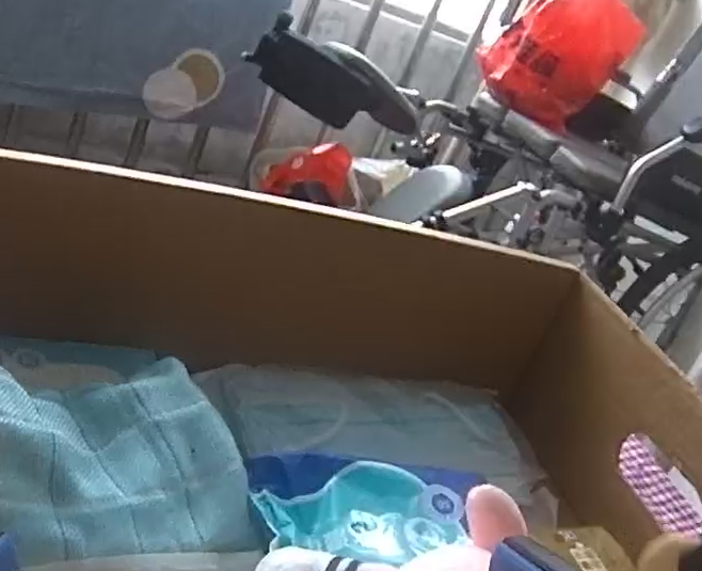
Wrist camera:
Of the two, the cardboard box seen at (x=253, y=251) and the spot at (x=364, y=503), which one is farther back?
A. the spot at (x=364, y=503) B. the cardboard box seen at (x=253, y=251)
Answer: B.
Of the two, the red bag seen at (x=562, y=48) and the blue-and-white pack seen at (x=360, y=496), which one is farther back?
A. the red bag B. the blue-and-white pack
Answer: A.
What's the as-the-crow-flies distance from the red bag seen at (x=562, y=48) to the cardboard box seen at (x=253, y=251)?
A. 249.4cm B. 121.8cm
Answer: B.
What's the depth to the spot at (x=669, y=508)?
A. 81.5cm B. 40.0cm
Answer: B.
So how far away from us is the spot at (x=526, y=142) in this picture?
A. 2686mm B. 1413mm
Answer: B.
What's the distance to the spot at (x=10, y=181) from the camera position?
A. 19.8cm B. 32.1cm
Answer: B.
